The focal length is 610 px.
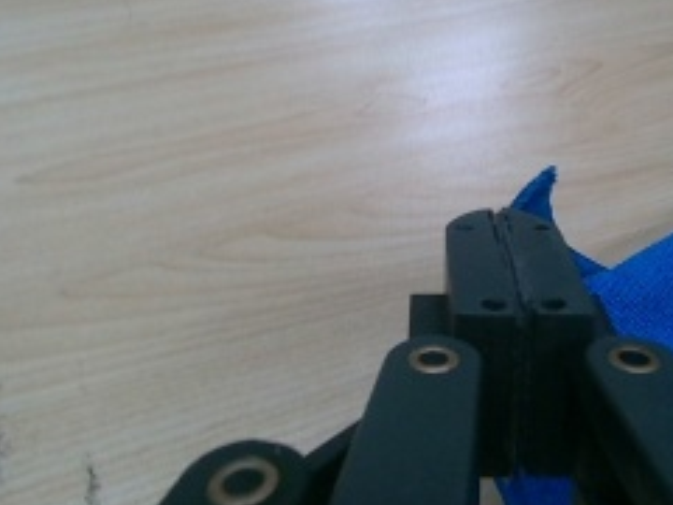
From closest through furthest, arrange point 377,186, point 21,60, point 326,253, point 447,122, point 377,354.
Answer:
1. point 377,354
2. point 326,253
3. point 377,186
4. point 447,122
5. point 21,60

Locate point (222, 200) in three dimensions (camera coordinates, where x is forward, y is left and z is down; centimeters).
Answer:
(22.3, 3.9, -1.9)

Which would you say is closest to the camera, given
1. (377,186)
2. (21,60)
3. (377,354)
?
(377,354)

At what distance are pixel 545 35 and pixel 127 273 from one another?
23.2cm

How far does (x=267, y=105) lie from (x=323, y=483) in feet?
0.70

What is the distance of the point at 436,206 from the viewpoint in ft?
0.72

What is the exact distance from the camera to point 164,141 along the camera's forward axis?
0.24m

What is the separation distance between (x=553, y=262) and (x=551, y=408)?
0.94 inches

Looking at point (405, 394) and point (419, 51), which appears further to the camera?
point (419, 51)

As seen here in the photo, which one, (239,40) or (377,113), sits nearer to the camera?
(377,113)

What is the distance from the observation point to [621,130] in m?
0.25

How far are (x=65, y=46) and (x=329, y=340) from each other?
191mm

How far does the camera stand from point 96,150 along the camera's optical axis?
24.0 centimetres

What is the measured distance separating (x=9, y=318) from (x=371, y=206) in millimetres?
115

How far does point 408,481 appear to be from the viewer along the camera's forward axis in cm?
5.6

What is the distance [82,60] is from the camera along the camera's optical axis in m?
0.28

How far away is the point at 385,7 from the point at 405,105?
0.09 meters

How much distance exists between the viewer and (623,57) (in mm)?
289

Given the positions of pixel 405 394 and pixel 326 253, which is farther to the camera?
pixel 326 253

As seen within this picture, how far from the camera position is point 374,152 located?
0.786 feet

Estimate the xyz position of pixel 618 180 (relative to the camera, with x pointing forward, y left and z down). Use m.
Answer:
(0.230, -0.113, -0.029)

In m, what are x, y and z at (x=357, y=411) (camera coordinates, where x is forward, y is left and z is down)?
(0.171, -0.006, 0.044)

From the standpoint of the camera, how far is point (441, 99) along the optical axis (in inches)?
10.34
